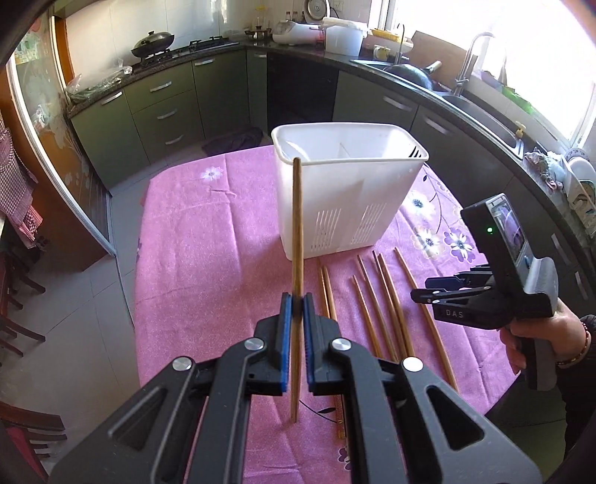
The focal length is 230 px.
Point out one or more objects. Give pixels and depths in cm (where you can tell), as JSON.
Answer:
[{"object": "stove wok", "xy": [152, 40]}, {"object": "sink", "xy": [480, 111]}, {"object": "wooden chopstick", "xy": [297, 223]}, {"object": "white utensil holder", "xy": [350, 194], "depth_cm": 20.3}, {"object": "round table", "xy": [194, 231], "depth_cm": 31.6}]

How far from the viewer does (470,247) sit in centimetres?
32.3

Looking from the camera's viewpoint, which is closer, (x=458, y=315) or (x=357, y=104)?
(x=458, y=315)

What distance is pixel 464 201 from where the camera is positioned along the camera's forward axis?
65.0cm

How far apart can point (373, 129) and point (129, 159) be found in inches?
67.13

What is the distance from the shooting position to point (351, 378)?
0.203ft

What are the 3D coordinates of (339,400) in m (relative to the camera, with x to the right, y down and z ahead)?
(0.047, 0.169, 0.203)

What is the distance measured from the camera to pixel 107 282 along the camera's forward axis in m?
0.966

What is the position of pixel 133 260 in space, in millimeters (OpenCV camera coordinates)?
(-920, 89, 1065)

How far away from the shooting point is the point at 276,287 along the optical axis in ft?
0.903

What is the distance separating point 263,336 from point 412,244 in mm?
304

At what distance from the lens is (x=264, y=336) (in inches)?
3.47

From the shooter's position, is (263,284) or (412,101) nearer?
(263,284)

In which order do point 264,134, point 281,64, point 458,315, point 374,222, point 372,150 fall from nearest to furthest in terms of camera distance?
1. point 458,315
2. point 372,150
3. point 374,222
4. point 281,64
5. point 264,134

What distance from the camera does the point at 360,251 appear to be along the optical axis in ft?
1.013

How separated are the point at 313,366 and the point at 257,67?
1.678 meters

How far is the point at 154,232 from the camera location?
31.2 centimetres

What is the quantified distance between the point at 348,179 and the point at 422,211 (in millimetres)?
252
